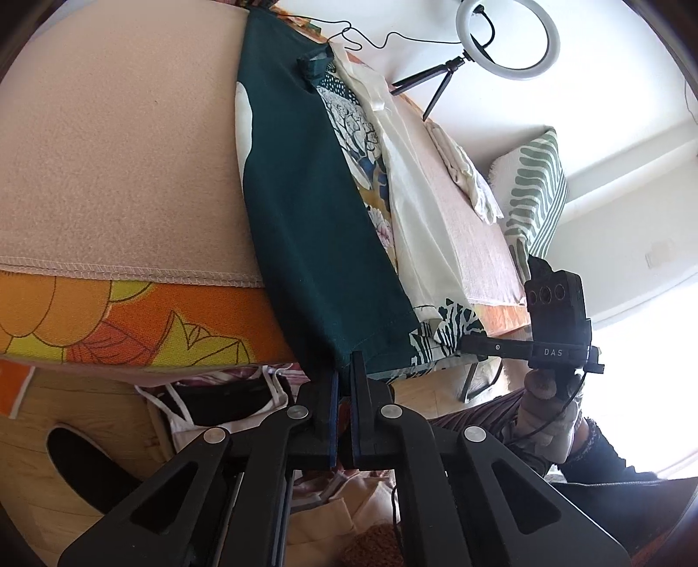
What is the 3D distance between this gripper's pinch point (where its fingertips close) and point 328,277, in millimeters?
44

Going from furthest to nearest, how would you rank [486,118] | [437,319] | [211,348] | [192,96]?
[486,118] → [437,319] → [192,96] → [211,348]

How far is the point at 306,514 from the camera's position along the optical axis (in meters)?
0.256

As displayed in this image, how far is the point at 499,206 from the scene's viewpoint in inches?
31.17

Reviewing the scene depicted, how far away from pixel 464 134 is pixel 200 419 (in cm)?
98.8

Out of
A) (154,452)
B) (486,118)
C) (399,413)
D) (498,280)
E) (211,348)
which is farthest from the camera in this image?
(486,118)

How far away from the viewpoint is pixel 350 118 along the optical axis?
247 mm

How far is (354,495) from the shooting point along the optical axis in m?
0.323

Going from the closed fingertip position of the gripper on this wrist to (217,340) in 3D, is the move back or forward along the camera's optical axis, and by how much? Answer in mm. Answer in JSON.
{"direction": "back", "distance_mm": 27}

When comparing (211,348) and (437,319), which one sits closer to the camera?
(211,348)

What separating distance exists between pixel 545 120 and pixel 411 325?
0.990 meters

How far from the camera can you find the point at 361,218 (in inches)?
6.94

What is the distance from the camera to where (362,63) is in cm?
44.5

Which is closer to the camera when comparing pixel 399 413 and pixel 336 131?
pixel 399 413

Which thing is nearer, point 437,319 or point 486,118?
point 437,319

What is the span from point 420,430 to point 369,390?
0.026m

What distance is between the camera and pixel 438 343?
19.3 cm

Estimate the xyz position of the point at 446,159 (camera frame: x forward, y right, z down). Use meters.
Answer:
(0.456, 0.201, -0.255)

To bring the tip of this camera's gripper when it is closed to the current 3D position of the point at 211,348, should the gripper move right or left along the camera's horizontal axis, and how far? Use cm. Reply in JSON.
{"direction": "left", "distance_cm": 5.5}

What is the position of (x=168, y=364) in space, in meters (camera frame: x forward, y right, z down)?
(0.087, -0.069, 0.030)

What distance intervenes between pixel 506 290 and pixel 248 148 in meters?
0.504

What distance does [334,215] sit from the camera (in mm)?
163

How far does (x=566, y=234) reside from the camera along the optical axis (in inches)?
48.33

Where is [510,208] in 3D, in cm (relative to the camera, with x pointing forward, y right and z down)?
(77.3, 57.6, -28.2)

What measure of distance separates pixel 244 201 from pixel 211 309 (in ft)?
0.187

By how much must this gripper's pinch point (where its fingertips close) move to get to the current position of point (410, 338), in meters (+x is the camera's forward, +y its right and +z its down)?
(0.045, 0.045, -0.002)

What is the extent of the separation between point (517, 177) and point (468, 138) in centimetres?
22.5
